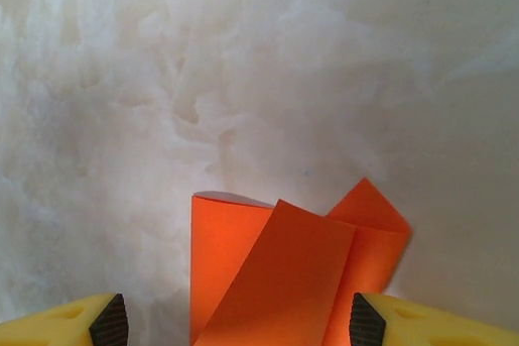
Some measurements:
forward gap from the gripper tips along the gripper's pointing direction to the paper near (x=289, y=332): 0.7 cm
the paper near (x=289, y=332) sideways distance from gripper: 1.4 cm right
gripper-frame up/down to the paper near (x=289, y=332): 1.5 cm down
